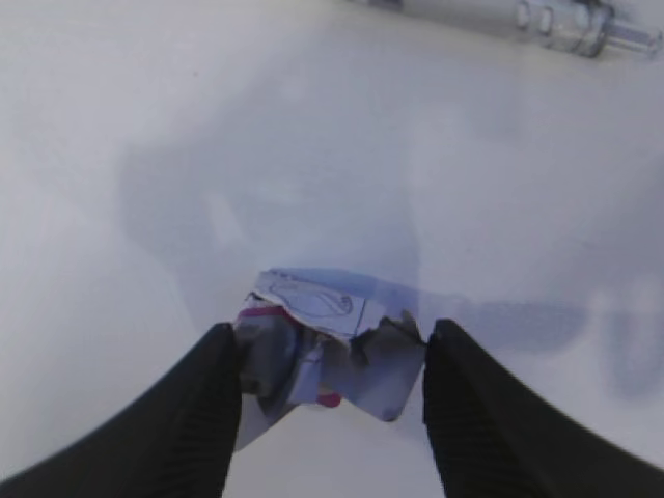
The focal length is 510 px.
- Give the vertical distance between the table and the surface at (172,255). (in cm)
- 0.0 centimetres.
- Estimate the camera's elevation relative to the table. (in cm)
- 12.6 centimetres.
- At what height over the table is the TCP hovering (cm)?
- 1.6 centimetres.
